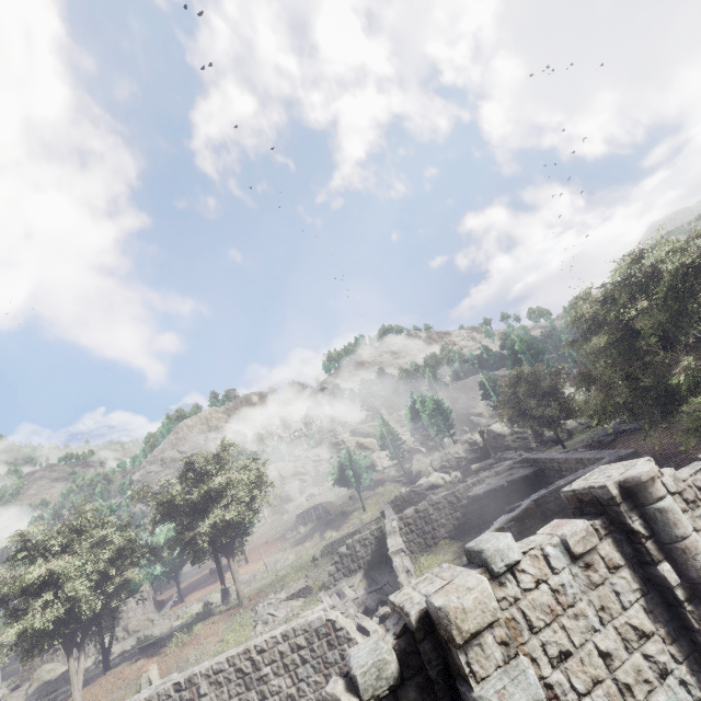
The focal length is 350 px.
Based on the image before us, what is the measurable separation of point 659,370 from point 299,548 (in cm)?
5041

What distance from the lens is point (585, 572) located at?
598 cm

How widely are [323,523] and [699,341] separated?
51412mm

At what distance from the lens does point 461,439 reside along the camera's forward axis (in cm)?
5338

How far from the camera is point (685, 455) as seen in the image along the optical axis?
62.6ft

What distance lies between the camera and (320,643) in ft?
39.2

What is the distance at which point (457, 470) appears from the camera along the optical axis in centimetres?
4875

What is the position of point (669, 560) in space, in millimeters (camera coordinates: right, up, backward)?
(5441, -3574, -5973)

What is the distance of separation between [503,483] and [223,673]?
15879mm

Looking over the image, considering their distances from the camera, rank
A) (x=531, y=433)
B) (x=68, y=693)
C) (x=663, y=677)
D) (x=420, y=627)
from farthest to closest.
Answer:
(x=531, y=433) > (x=68, y=693) > (x=663, y=677) > (x=420, y=627)

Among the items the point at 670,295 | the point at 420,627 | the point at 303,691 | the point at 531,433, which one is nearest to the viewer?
the point at 420,627

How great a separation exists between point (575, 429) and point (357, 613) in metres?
35.7

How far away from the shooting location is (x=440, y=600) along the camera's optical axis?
471 cm

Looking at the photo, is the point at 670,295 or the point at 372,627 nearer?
the point at 670,295

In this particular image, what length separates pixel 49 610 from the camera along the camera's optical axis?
17141 millimetres

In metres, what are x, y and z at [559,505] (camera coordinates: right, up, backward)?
(7.50, -5.57, -12.59)

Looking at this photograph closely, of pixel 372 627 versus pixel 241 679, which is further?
pixel 372 627

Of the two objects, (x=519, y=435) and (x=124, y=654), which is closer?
(x=124, y=654)

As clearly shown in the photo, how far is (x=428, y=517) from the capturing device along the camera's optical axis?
21484 millimetres

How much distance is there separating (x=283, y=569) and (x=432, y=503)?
2320cm

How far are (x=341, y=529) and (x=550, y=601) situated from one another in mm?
44878

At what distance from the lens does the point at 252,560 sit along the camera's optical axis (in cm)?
5284

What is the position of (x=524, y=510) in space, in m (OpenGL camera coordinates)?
(6.11, -5.64, -12.33)
